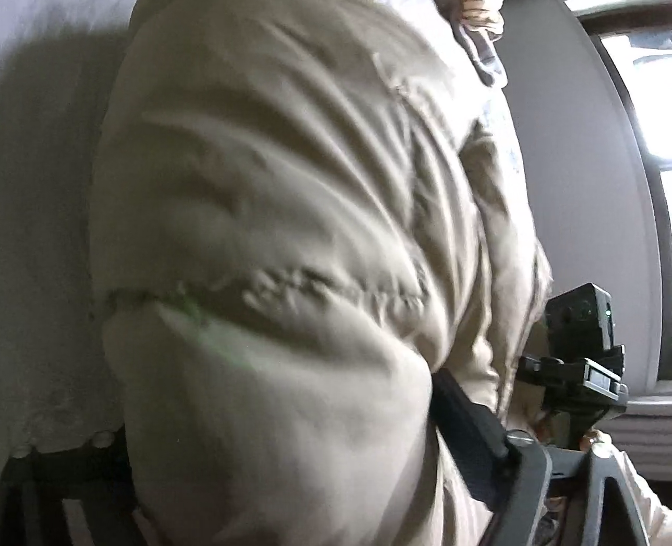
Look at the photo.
the spot at pixel (499, 117) to the spot at pixel (174, 349) depth separation (millimeters): 365
the spot at pixel (274, 427) camera range (millimeters): 68
Distance (the spot at pixel (232, 511), the spot at pixel (274, 427)) (millimeters): 29
Euclidean distance the spot at pixel (275, 270) to the spot at pixel (499, 117) (millimeters): 524
the spot at pixel (250, 281) / the spot at pixel (275, 421) distance (millimeters): 33
measured depth of the spot at pixel (232, 511) (millimeters): 64
the spot at pixel (250, 281) distance from viewpoint (millimeters): 70
distance from camera to the spot at pixel (275, 270) (millimeters): 72
